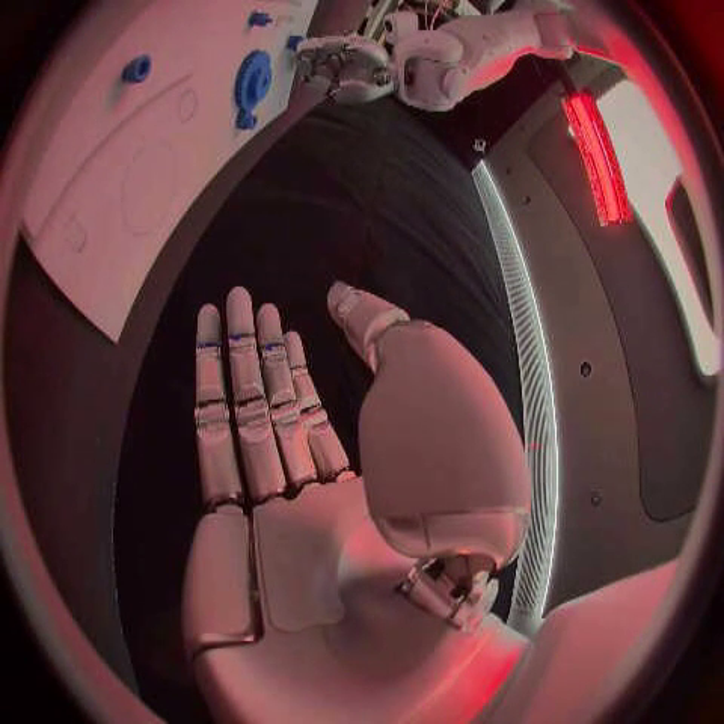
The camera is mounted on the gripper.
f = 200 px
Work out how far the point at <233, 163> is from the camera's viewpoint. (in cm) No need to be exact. 19 cm
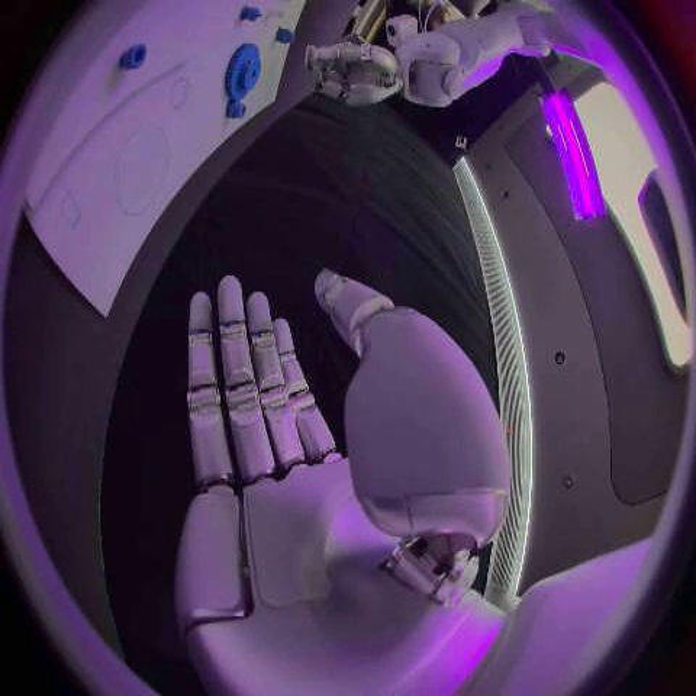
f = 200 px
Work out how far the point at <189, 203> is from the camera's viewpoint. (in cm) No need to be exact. 18 cm
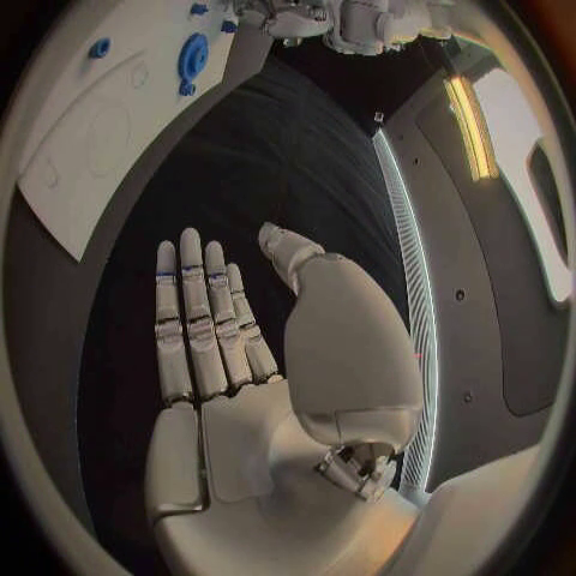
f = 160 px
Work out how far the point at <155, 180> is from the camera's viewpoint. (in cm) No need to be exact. 20 cm
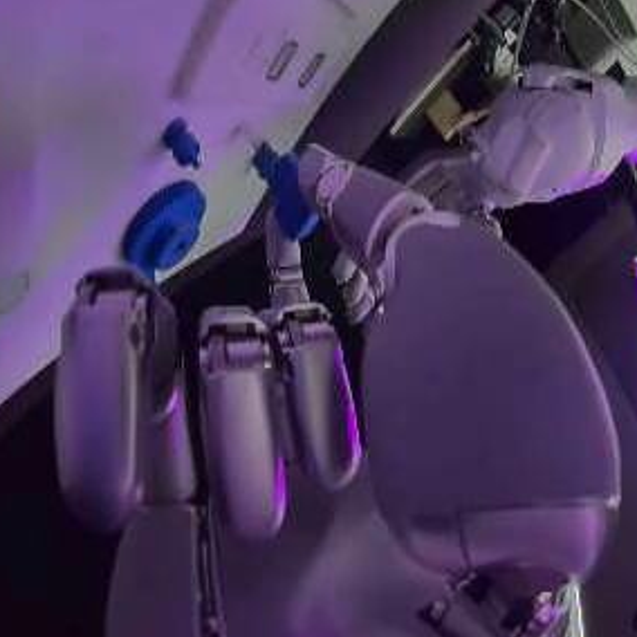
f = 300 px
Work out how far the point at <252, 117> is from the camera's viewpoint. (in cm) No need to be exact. 18 cm
